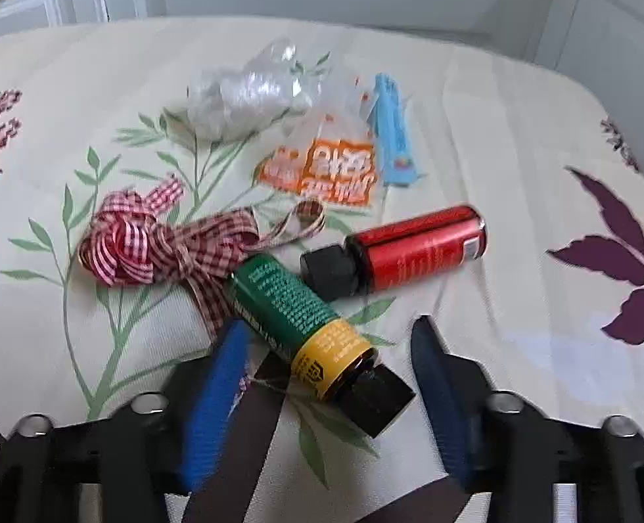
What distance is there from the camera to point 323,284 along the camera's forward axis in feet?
0.450

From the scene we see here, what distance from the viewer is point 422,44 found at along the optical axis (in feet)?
1.013

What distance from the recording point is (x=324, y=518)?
104 millimetres

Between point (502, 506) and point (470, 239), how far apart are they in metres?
0.110

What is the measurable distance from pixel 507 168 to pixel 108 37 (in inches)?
14.93

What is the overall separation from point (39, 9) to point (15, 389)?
2.056ft

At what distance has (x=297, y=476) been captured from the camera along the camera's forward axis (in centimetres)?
11.2

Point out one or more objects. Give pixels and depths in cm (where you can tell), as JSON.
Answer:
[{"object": "light blue wrapper", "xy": [394, 131], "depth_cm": 20.5}, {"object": "black cap", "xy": [331, 272], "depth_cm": 13.8}, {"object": "crumpled clear plastic wad", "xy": [250, 91]}, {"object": "orange printed wrapper", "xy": [328, 170], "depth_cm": 18.1}]

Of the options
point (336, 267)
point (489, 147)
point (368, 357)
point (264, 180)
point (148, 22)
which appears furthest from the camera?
point (148, 22)

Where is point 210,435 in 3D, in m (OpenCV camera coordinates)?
(-0.025, 0.039, 0.083)

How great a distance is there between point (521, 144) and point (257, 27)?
25.0 centimetres

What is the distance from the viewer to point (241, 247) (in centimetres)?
14.3

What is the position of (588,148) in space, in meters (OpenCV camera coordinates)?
(0.183, -0.073, 0.227)

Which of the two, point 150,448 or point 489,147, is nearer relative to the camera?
point 150,448

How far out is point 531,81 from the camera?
0.283m

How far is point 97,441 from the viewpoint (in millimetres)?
70

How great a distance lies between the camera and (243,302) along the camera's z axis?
0.426 feet
